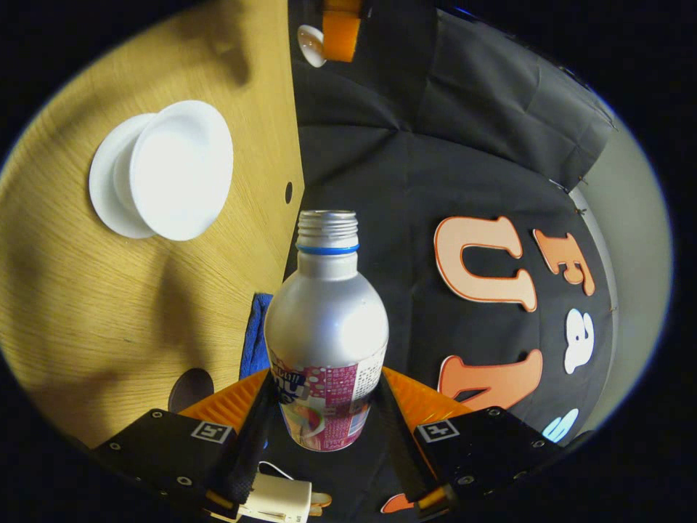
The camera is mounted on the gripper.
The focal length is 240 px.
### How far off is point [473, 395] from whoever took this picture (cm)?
Roughly 37.8 centimetres from the viewpoint.

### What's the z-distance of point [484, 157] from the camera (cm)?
I'd estimate 76.0 centimetres.

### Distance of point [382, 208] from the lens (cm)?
I'd estimate 62.8 centimetres.

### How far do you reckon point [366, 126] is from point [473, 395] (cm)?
Estimated: 95.5 centimetres.

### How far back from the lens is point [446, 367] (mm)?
Around 419 millimetres.

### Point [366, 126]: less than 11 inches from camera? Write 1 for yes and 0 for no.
0

